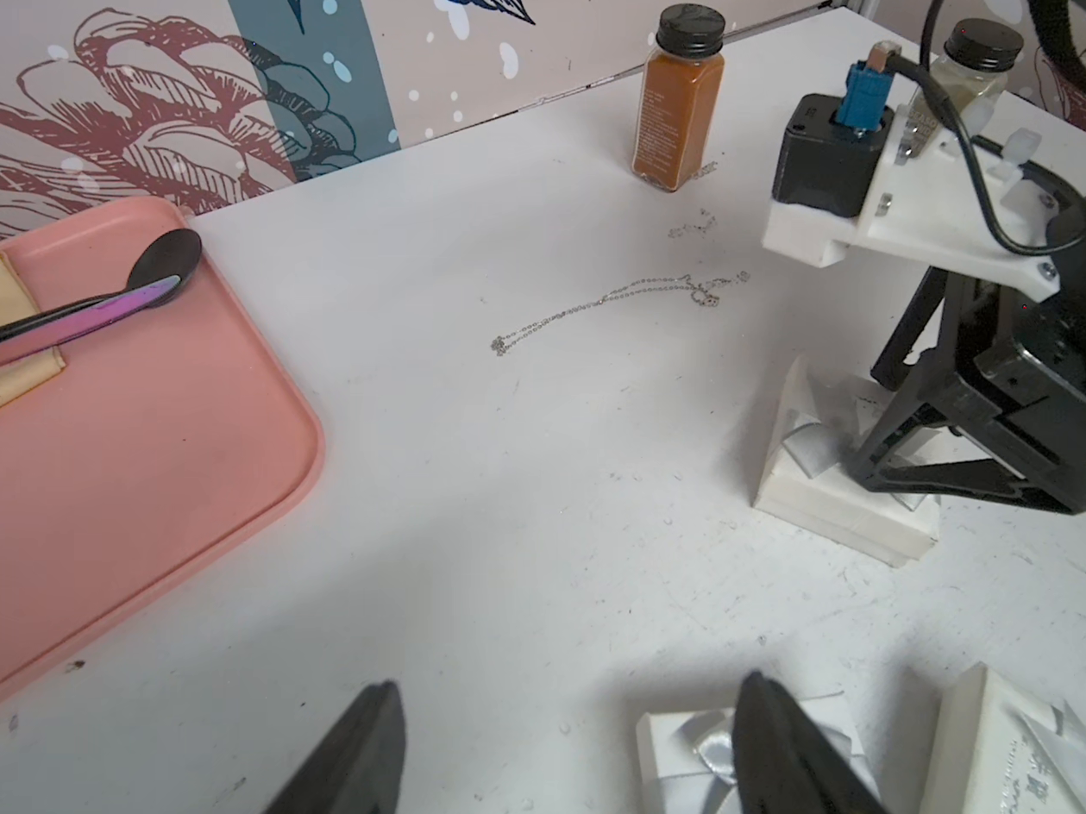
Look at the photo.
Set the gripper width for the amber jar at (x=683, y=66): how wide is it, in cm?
5.0 cm
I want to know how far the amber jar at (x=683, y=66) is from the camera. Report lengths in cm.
37.4 cm
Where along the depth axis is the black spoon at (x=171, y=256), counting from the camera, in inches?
13.9 in
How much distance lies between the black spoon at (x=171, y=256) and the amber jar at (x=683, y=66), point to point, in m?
0.337 m
